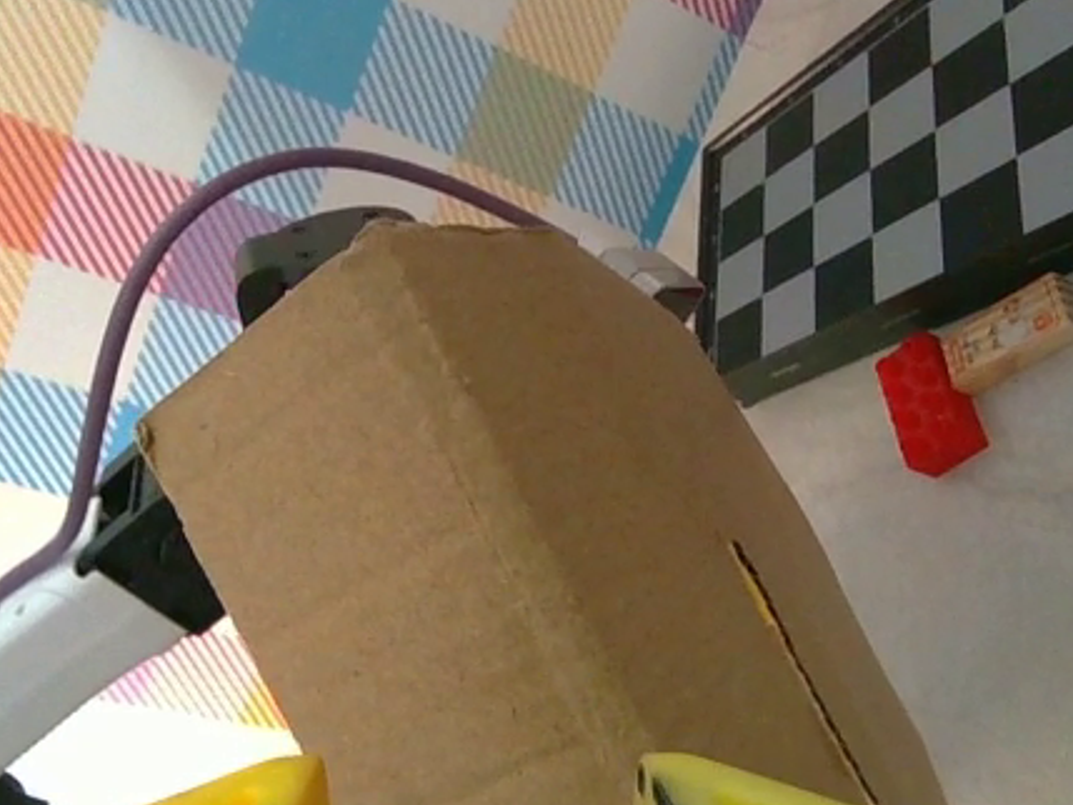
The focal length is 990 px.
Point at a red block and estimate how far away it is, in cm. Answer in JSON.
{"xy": [941, 433], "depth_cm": 45.1}
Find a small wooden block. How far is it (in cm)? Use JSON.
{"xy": [1009, 338], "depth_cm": 43.7}
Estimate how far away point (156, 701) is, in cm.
82.2
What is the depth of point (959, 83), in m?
0.468
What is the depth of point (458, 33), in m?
0.727
